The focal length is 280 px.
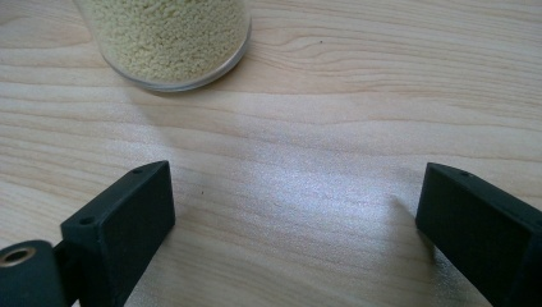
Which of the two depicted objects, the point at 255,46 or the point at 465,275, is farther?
the point at 255,46

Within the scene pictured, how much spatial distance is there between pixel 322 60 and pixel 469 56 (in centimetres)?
6.4

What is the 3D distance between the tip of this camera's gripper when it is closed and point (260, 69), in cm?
4.5

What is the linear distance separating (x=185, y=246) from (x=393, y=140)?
0.077 meters

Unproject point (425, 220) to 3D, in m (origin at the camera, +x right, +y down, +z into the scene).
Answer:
(0.042, 0.018, 0.075)

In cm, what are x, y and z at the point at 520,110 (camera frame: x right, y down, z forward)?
(9.6, -1.7, 10.5)

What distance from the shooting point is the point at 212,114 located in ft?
0.333

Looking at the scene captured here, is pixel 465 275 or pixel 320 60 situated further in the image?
pixel 320 60

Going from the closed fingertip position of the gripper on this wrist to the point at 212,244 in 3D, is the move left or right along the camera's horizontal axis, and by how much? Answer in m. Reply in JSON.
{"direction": "left", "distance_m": 0.025}

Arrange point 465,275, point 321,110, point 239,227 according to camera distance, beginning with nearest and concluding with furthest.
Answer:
point 465,275 < point 239,227 < point 321,110

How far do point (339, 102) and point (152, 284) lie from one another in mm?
85

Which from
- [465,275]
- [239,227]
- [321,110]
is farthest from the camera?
[321,110]

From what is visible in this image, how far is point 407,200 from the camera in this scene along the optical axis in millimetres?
87

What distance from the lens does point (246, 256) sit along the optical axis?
3.06 inches

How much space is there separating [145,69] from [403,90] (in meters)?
0.095

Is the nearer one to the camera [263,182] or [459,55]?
[263,182]

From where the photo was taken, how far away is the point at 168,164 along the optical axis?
7.1 centimetres

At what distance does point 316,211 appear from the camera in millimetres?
85

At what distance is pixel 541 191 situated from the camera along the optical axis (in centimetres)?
8.9

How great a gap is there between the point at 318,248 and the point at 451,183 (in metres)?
0.038

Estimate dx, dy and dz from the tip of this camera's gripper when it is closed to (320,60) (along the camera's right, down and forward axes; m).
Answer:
(0.012, -0.047, 0.004)

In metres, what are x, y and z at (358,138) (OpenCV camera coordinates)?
(0.031, -0.005, 0.098)

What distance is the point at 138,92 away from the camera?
10.6 centimetres

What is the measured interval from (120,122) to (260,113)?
50 millimetres

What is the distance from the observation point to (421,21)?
0.129m

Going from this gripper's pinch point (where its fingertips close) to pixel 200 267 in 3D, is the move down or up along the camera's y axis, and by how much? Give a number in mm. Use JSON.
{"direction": "down", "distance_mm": 23}

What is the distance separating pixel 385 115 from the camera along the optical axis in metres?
0.103
